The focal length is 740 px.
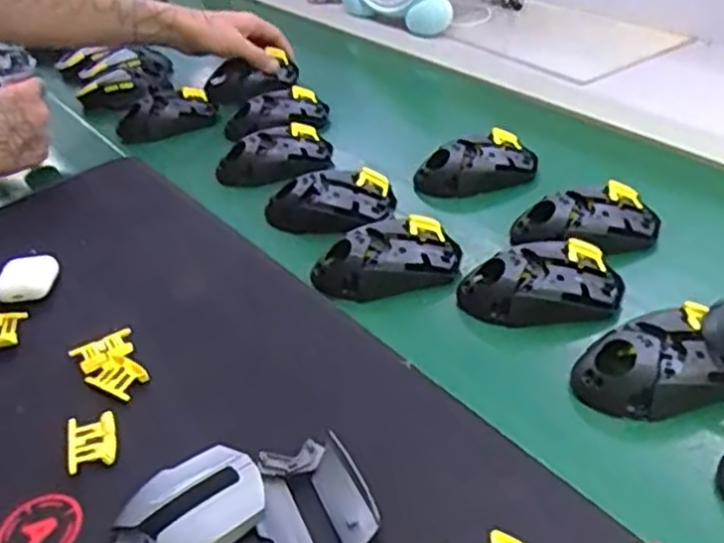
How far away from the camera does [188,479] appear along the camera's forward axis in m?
0.426

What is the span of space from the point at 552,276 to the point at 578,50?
0.630 meters

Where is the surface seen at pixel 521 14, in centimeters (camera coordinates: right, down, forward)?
(24.8, -39.9, 113.3)

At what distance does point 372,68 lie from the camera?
1134 mm

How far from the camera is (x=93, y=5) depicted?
84.6 cm

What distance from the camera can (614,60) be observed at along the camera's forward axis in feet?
3.345

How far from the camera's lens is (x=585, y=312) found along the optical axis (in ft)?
1.765

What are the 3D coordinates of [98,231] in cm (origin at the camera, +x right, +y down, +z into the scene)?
(-23.7, -3.6, 66.8)

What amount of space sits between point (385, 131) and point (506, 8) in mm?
269

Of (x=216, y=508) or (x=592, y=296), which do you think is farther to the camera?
(x=592, y=296)

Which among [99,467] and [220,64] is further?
[220,64]

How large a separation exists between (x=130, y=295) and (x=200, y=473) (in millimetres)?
202

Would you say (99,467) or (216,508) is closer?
(216,508)

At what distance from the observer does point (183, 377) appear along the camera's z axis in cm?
51.3

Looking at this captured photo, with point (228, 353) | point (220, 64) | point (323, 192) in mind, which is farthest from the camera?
point (220, 64)

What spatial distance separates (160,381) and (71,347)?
0.084 metres

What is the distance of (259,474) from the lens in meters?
0.427

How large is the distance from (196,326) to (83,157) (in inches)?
15.66

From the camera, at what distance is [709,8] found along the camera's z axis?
97.1cm

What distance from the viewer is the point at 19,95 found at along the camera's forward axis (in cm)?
72.7

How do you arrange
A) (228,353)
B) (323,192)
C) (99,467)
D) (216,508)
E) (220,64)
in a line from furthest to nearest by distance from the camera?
(220,64) > (323,192) > (228,353) > (99,467) > (216,508)

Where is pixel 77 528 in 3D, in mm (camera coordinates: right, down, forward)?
(-162, 146, 431)

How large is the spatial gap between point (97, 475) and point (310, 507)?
0.448 ft
